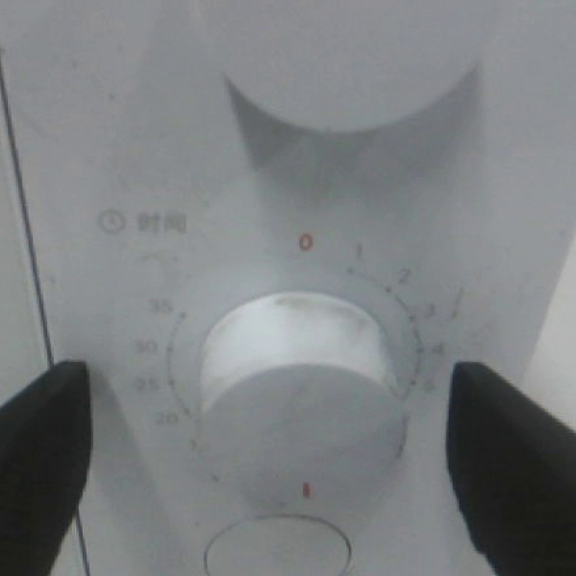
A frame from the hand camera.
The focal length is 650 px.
<question>Would the timer knob at x=297, y=368 make it through a 2.6 inches-wide passage?
A) No
B) Yes</question>
<answer>B)</answer>
